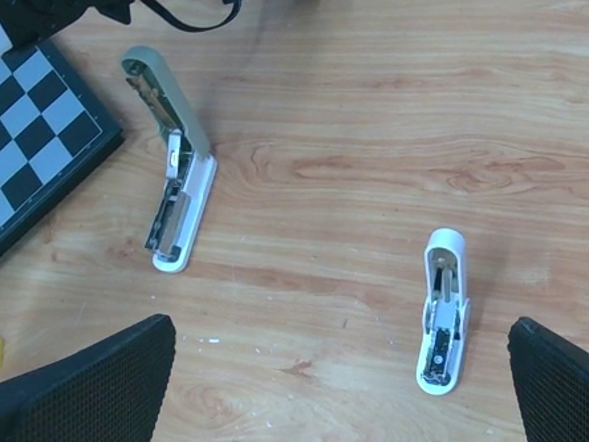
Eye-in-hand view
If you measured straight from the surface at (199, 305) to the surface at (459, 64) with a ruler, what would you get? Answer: 28.3cm
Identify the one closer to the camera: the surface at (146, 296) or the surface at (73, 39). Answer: The surface at (146, 296)
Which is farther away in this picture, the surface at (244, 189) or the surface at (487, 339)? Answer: The surface at (244, 189)
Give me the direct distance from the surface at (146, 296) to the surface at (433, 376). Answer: 24.6cm
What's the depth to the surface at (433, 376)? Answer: 36.1cm
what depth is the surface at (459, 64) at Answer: 45.1cm
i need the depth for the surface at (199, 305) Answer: 46.1cm
